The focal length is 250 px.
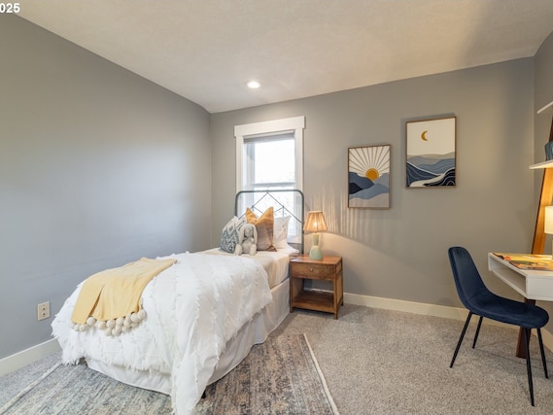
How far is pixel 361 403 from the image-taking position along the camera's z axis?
1.46 m

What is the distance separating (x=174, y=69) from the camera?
2643mm

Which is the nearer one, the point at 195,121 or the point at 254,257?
the point at 254,257

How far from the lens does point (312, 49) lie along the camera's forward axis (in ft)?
7.29

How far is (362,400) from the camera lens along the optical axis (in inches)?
58.4

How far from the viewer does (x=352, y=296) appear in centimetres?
293

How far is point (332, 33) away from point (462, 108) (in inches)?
60.4

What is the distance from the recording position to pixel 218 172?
3759 mm

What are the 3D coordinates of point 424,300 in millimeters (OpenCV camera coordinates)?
(1578, 993, 2606)

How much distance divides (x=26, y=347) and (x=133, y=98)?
2366mm

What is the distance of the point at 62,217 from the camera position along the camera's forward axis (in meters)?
2.16

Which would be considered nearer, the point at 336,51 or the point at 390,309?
the point at 336,51

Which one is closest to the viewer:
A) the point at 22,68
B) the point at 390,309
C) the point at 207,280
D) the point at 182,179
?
the point at 207,280

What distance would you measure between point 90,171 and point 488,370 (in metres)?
3.55

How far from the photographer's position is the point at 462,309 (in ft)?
8.05

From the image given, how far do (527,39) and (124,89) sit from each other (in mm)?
3702

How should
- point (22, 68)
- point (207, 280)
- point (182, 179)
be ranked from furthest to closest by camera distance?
point (182, 179) → point (22, 68) → point (207, 280)

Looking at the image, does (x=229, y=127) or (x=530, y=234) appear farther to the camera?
(x=229, y=127)

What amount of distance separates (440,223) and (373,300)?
3.69 ft

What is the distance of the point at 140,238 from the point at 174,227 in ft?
1.59

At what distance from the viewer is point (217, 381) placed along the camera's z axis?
5.52 feet

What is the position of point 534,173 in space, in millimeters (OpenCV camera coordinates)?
(2368, -312, 2205)

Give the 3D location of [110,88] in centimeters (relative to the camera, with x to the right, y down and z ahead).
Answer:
(-161, -116, 252)
